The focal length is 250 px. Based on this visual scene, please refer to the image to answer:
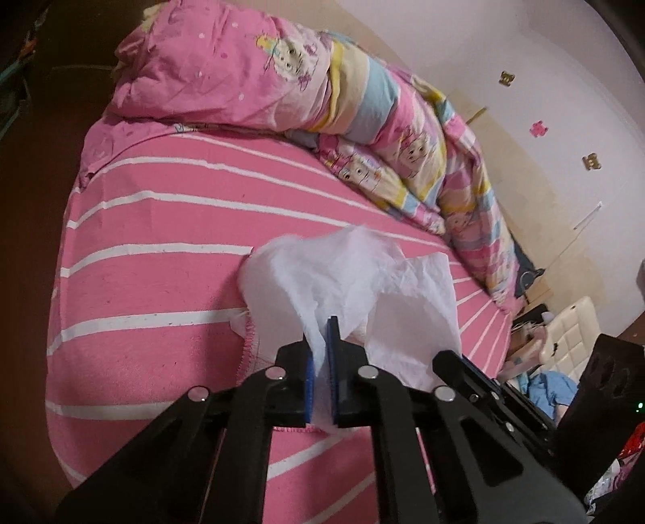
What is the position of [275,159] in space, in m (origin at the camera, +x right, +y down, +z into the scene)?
(-0.078, -0.177, 0.394)

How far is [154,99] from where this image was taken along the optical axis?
0.770 ft

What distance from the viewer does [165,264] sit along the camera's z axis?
0.18 m

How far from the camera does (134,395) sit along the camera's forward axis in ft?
0.38

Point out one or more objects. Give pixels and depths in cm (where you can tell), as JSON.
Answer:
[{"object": "white chair", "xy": [573, 335]}, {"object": "pink striped bed", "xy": [161, 226], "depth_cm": 19.9}, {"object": "crumpled white tissue", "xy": [355, 274], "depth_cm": 15.9}]

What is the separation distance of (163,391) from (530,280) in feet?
6.08

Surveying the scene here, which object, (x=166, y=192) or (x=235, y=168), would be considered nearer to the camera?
(x=166, y=192)

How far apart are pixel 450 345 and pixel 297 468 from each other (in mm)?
154

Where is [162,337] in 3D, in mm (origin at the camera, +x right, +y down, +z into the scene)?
(-118, 55, 152)

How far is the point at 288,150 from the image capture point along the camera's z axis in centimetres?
44.0

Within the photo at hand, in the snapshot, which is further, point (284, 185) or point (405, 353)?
point (284, 185)

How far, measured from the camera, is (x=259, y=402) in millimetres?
66

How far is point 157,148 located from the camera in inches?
9.51

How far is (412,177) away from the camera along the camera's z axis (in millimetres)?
551

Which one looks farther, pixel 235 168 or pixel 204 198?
pixel 235 168

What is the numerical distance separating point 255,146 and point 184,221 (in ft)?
0.75

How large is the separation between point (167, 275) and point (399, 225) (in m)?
0.55

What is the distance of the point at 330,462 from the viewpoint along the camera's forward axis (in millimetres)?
169
